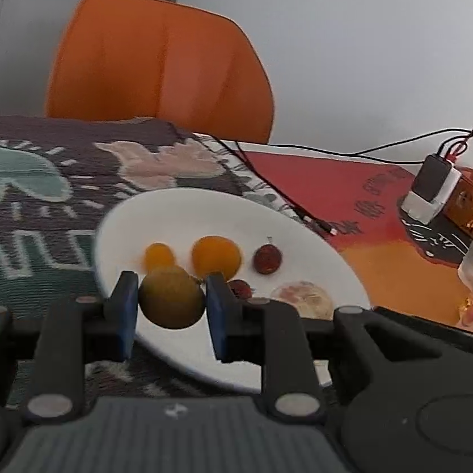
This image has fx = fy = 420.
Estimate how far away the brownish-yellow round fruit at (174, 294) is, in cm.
14.0
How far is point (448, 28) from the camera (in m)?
0.72
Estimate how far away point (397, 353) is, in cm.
7.9
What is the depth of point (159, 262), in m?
0.30
